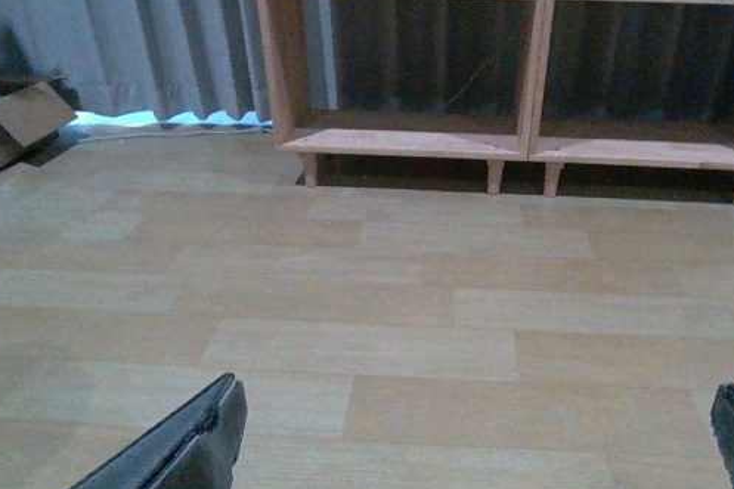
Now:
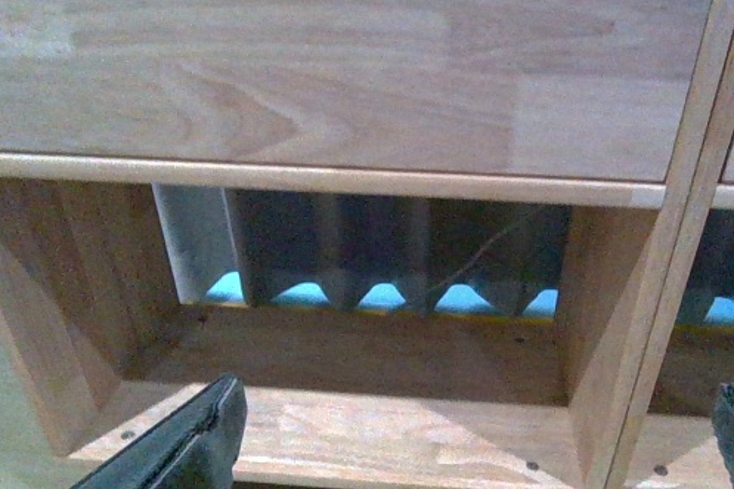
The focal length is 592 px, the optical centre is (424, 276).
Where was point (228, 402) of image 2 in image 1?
on the gripper
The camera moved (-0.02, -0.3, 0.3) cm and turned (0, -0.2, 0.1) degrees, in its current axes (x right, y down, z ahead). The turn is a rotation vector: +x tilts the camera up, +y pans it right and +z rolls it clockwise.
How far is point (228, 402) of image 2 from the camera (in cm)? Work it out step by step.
Match in image 1: it moves with the camera, so can't triangulate
Depth by eye ≈ 9.4 cm
